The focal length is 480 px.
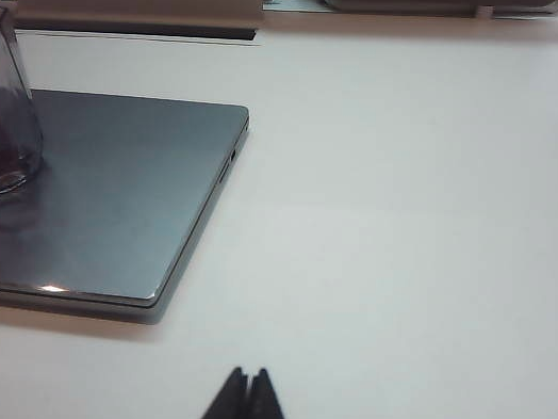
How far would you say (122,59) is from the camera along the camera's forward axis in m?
0.57

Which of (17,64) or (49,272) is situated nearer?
(49,272)

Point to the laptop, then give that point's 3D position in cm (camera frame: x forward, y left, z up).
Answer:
(121, 196), at (32.2, 10.3, 0.8)

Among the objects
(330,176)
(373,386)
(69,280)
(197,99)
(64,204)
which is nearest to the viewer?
(373,386)

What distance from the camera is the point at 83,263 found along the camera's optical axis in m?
0.27

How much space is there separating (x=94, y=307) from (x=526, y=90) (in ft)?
1.53

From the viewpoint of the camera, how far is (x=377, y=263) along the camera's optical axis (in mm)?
298

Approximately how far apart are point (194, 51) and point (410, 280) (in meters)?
0.42

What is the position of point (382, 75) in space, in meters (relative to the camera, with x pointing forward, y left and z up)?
(0.533, -0.116, 0.149)

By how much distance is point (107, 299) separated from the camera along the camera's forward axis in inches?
10.06

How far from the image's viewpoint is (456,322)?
0.26m

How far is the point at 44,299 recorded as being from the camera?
26.3cm

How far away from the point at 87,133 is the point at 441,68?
386 mm

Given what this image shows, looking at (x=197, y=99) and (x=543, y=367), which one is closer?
(x=543, y=367)

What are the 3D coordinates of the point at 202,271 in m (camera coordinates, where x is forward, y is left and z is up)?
(0.294, 0.046, -0.037)

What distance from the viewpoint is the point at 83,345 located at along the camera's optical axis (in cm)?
25.3

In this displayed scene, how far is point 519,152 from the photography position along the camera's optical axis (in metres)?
0.40

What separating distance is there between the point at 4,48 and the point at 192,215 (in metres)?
0.14
